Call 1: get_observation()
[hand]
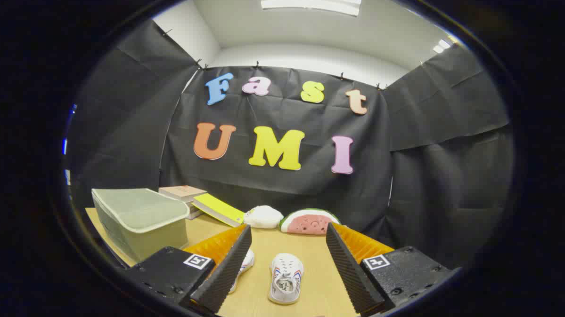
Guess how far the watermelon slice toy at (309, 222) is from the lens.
Roughly 63.0 centimetres.
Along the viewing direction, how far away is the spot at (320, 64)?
Close to 122.5 centimetres.
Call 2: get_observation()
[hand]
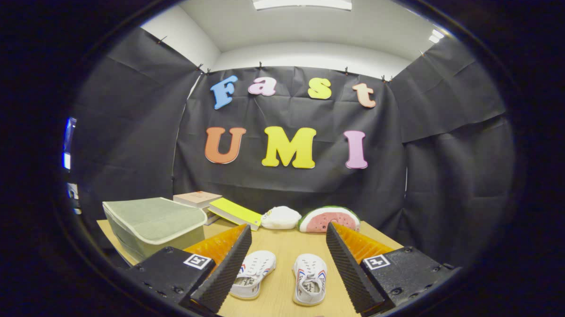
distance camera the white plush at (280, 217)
64.5 centimetres.
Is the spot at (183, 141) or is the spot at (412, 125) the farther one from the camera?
The spot at (183, 141) is deeper.
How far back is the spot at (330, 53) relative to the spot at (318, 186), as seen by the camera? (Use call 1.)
The spot at (330, 53) is 26.1 centimetres farther back.
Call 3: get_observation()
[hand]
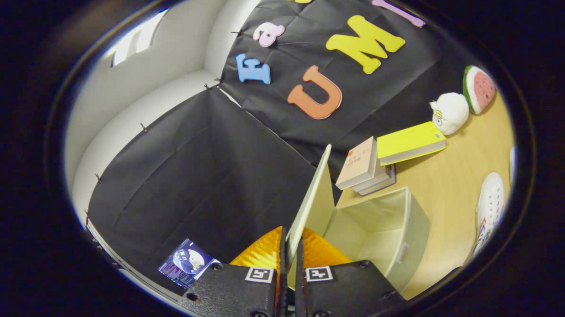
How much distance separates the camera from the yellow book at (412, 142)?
Maybe 39.1 centimetres.
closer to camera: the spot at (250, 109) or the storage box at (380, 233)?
The storage box at (380, 233) is closer.
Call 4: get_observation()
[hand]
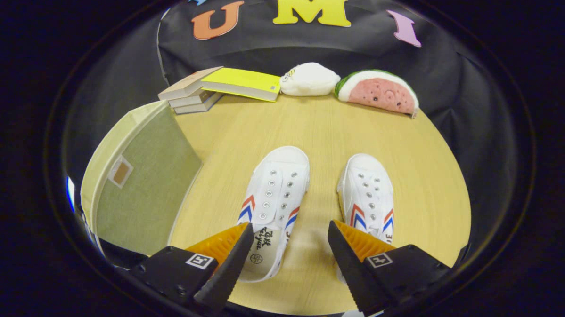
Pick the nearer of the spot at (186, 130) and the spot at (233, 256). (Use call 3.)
The spot at (233, 256).
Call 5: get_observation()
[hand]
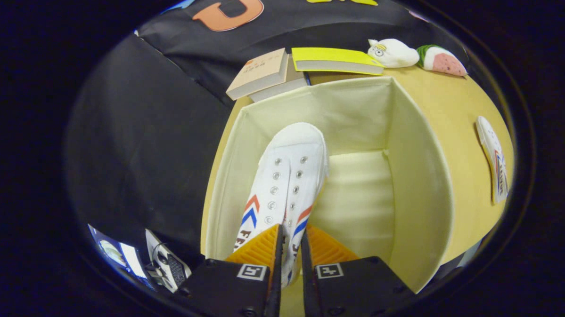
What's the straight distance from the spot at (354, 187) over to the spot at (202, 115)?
Roughly 81.8 centimetres in a straight line.
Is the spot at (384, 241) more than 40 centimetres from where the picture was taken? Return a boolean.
false
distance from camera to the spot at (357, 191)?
I'd say 24.0 centimetres.
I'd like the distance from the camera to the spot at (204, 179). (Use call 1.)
97.8 centimetres or so.
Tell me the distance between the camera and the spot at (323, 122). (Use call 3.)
It's roughly 91.3 centimetres from the lens.
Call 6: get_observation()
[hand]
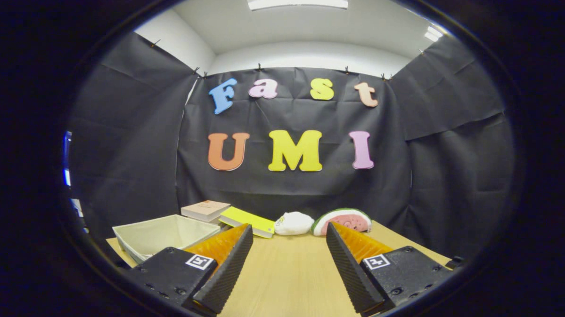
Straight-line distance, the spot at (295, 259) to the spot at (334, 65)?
My estimate is 167.3 centimetres.
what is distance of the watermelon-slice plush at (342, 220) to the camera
Its depth is about 60.5 centimetres.
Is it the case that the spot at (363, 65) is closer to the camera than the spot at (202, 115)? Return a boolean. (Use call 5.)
true
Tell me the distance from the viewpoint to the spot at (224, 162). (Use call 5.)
Maybe 17.3 centimetres.
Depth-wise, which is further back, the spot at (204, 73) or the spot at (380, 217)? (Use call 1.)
the spot at (204, 73)
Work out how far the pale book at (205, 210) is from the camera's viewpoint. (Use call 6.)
The camera is 62.0 centimetres from the pale book at (205, 210).
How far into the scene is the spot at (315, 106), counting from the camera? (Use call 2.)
Looks like 107.4 centimetres.
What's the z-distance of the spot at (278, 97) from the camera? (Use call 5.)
Depth: 18.0 centimetres.
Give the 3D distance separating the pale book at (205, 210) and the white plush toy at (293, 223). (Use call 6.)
~42.4 centimetres
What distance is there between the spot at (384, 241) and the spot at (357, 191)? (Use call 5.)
Close to 11.9 centimetres.
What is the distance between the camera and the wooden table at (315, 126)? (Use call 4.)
Approximately 35.6 centimetres.
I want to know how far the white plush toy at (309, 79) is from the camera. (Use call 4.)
Looks like 39.5 centimetres.
